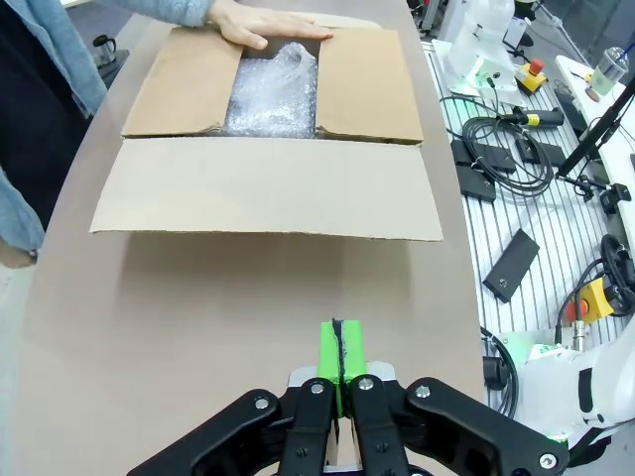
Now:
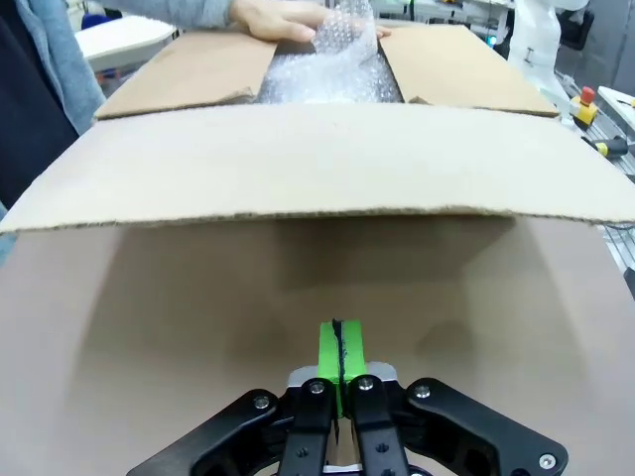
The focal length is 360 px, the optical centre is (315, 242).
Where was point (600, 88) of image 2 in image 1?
[558, 58]
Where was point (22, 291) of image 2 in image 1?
[68, 241]
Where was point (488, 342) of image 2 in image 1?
[349, 279]
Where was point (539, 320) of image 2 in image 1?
[387, 270]
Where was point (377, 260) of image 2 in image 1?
hidden
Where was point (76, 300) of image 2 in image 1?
[111, 246]
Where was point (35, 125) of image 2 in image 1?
[52, 107]
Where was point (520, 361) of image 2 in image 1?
[367, 293]
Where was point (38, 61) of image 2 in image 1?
[48, 56]
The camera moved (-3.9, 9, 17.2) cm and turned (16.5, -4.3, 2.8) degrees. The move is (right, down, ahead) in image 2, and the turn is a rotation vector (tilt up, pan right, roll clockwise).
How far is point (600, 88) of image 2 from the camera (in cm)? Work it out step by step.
Same point in image 1: (558, 58)
Lens distortion: too large to triangulate
Estimated depth: about 77.0 cm
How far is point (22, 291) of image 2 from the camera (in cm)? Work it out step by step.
Same point in image 1: (68, 241)
Lens distortion: too large to triangulate
Estimated depth: about 24.4 cm
